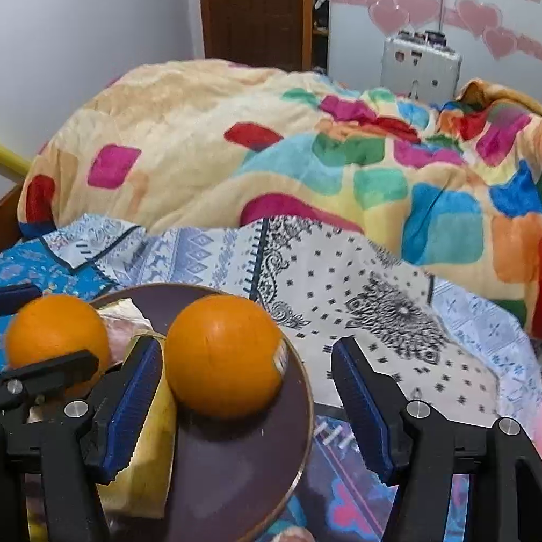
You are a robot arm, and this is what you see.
### Planning a pinch grasp: is the small orange at (225,349) narrower than the 4 inches finger gap? Reply YES or NO.
YES

### Could you tell me how far apart the plate at (234,478) and the small orange at (225,349) really are in inches? No need to be exact.
About 3 inches apart.

